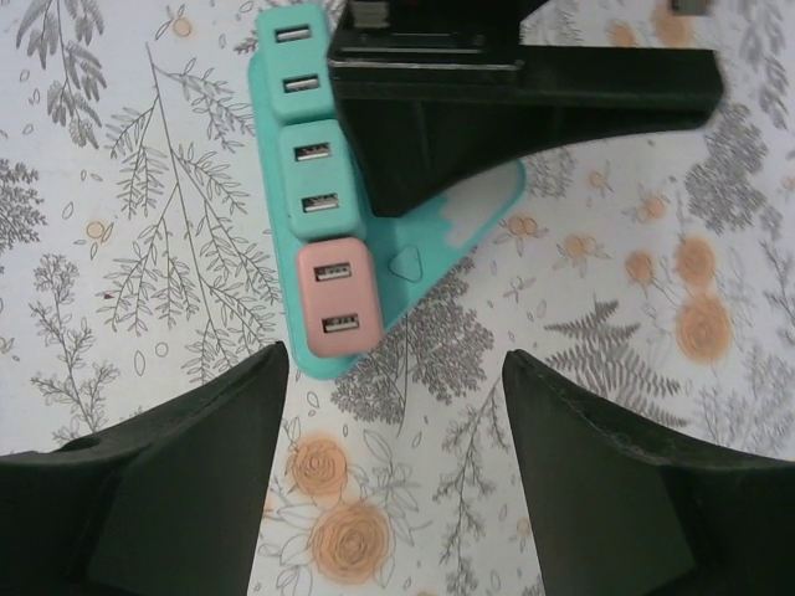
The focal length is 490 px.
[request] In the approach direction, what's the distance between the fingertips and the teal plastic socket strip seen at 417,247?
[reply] Something like 7.0 cm.
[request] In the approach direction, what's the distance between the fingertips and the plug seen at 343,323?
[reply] Something like 2.0 cm.
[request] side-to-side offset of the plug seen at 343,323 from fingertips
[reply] That's 1.8 cm to the left.
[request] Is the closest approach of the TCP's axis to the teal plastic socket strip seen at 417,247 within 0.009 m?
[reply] No
